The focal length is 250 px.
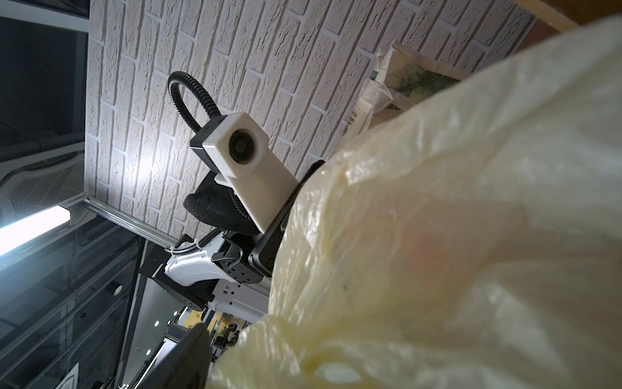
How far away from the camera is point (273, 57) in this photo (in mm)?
626

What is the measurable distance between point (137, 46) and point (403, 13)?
0.674 metres

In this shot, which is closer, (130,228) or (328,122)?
(328,122)

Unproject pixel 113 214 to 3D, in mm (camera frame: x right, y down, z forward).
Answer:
(-691, 67, 844)

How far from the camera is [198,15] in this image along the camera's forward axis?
60.1 centimetres

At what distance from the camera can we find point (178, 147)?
2.416 feet

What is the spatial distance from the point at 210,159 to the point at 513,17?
74.6 centimetres

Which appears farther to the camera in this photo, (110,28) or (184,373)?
(110,28)

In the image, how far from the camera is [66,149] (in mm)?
2016

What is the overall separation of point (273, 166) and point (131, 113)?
2.438ft

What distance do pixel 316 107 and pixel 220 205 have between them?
0.496 metres

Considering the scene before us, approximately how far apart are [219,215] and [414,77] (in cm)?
26.3

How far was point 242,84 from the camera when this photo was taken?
655mm

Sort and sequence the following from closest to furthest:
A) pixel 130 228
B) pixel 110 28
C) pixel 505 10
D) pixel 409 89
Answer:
pixel 409 89 < pixel 505 10 < pixel 110 28 < pixel 130 228

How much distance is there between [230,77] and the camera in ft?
2.134

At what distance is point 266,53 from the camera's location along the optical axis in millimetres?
623

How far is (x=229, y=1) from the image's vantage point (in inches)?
23.11

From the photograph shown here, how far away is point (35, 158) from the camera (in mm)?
1811

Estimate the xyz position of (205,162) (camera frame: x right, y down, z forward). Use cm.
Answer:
(-7.2, -2.0, 16.6)

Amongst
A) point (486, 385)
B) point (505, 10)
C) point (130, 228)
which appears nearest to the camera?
point (486, 385)

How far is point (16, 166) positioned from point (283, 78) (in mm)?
2325

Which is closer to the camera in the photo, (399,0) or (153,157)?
(399,0)

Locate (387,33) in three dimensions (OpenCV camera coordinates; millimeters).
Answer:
(180, -357, 593)
